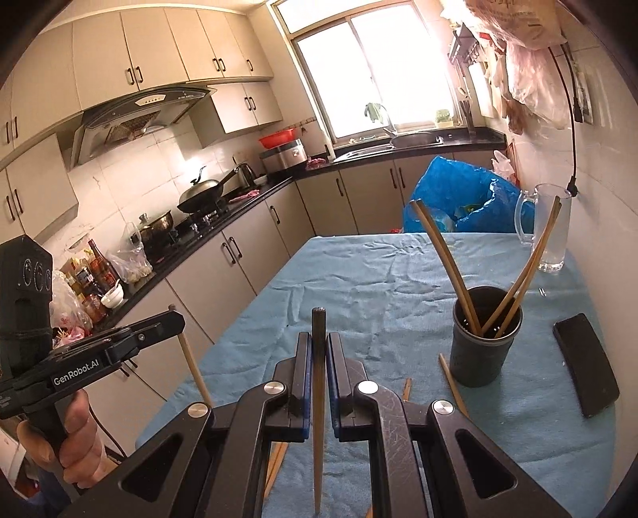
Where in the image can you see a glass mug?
(556, 232)

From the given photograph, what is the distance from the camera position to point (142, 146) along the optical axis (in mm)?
1144

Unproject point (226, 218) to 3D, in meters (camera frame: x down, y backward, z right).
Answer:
(-0.295, -1.178, -0.450)

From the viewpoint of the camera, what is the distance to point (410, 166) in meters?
1.254

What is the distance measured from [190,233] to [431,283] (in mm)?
1201

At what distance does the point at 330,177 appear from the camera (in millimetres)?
1531

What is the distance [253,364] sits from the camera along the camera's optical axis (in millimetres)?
389

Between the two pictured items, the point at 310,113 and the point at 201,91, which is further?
the point at 310,113

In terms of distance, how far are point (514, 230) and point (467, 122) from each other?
134.5cm

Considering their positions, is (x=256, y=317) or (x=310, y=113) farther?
(x=310, y=113)

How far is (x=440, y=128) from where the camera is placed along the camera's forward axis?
4.631ft

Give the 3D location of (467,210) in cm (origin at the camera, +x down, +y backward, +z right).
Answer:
(-22.1, -69.5, 52.1)

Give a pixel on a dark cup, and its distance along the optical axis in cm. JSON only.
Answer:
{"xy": [483, 347], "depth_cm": 18.7}

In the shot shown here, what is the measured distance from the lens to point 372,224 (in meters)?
1.618

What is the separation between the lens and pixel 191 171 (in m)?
1.519

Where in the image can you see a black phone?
(586,363)

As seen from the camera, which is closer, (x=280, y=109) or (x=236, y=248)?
(x=236, y=248)

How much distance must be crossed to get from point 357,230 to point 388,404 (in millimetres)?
1708

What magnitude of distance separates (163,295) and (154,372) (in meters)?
0.345

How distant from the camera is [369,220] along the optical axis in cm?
161.5
